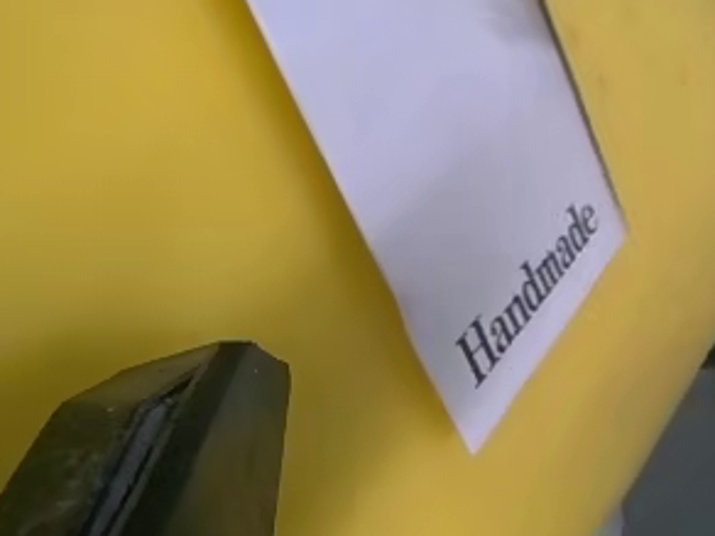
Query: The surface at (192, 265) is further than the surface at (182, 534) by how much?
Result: 4.6 cm.
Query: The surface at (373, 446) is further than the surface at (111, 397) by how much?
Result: 5.6 cm.
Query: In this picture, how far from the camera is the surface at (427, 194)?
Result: 14.6 cm.
